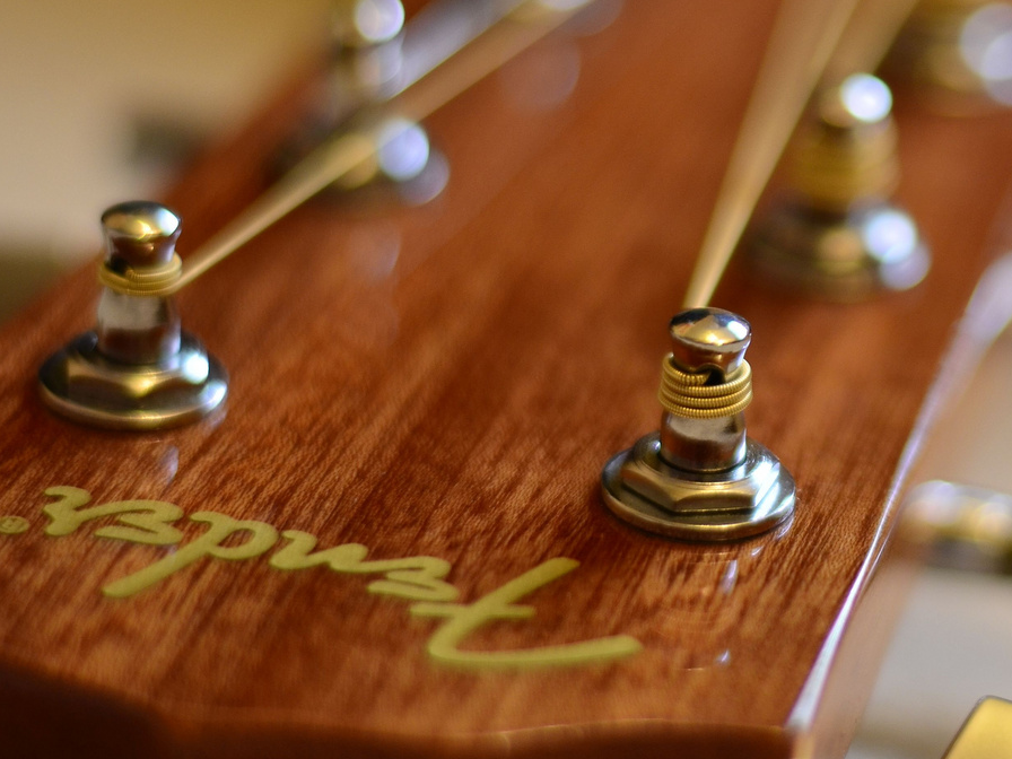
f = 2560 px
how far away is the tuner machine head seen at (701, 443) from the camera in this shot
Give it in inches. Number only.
7.6
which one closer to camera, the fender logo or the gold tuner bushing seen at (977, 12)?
fender logo
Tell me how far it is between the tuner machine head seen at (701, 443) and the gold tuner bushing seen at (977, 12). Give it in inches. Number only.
3.9
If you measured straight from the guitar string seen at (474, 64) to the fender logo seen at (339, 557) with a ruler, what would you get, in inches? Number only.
3.2
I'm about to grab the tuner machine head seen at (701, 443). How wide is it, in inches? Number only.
0.5
